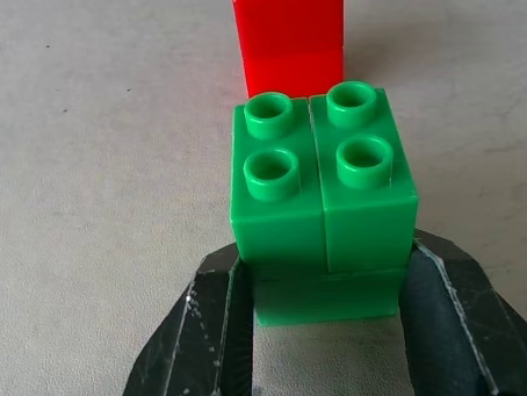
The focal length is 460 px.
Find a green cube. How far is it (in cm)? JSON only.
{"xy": [275, 185], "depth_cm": 7.9}
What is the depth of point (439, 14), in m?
0.187
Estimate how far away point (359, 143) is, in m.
0.082
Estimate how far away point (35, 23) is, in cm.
21.1
